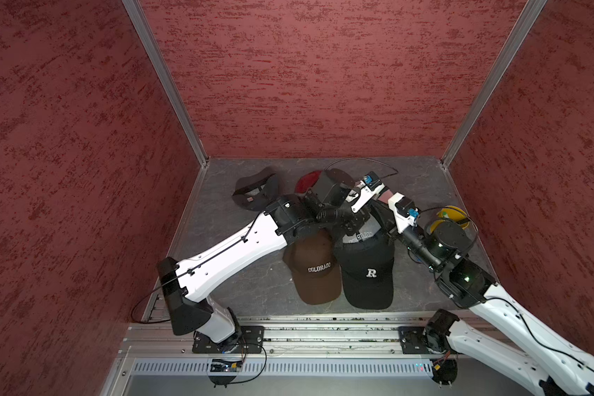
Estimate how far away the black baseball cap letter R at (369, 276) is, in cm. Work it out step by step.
Edge pixels: (343, 276), (395, 276)
Physical span ≈ 18.0 cm
Span in the image = 395 − 343 = 52 px
Focal length ≈ 250 px
Distance = focal length × physical span / span in the image = 250 × 18.0 / 52 = 86.5 cm
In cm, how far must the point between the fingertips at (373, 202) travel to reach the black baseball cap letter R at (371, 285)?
34.9
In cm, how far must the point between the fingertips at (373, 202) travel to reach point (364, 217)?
11.0
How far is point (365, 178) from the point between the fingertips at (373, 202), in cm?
14.9
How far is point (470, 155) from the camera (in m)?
1.09
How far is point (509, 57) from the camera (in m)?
0.87
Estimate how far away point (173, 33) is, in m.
0.84
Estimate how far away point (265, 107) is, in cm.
103.8
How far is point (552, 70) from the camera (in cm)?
72.1
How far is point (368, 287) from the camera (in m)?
0.85
